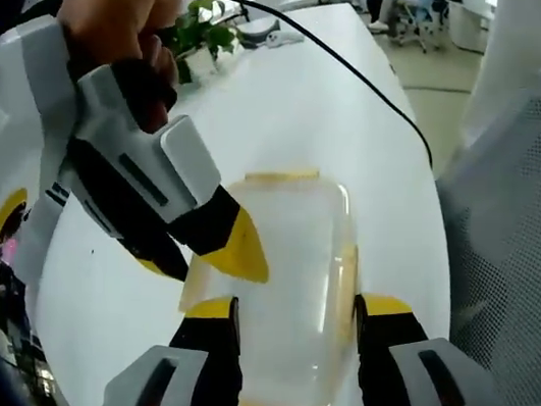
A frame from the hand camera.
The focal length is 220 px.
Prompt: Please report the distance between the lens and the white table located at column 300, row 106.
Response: roughly 336 mm

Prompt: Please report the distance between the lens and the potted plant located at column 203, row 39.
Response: roughly 474 mm

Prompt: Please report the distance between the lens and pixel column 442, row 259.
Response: roughly 148 mm

